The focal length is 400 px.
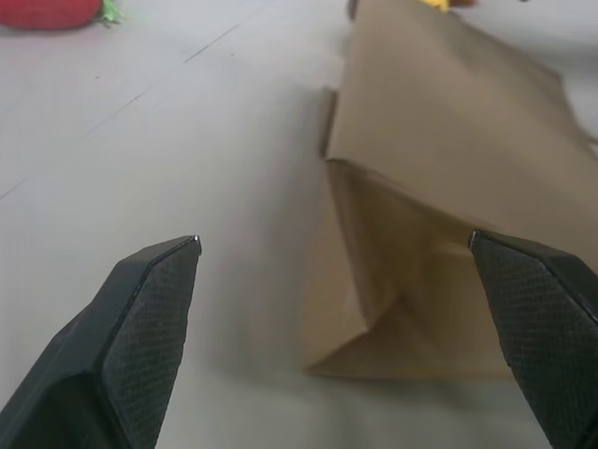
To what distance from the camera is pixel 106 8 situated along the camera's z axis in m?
0.37

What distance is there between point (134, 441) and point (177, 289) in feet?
0.10

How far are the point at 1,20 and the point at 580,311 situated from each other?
18.37 inches

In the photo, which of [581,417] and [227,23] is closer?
[581,417]

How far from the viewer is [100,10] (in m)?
0.38

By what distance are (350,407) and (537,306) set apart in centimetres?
8.8

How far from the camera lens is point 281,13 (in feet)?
1.33

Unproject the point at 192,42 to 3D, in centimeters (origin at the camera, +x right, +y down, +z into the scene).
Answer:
(-9.6, -16.5, 35.8)

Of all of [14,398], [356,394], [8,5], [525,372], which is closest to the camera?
[14,398]

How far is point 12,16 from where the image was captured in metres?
0.35

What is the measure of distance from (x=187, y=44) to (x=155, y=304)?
1.114 ft

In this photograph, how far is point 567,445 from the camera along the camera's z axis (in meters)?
0.07

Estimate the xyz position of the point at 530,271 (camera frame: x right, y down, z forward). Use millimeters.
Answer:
(46, 9, 77)

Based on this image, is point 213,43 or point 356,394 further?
point 213,43

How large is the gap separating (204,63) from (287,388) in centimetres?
27.9

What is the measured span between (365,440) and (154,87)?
28.3cm

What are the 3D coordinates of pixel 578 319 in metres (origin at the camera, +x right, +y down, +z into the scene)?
(0.046, 0.016, 0.064)

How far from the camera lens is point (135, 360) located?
0.07 m

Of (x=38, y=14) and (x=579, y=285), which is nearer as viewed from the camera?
(x=579, y=285)

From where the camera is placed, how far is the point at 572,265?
0.237 ft

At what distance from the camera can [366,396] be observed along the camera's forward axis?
0.14m

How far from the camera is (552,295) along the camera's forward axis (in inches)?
2.77

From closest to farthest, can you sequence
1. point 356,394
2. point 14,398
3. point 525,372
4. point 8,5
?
point 14,398
point 525,372
point 356,394
point 8,5
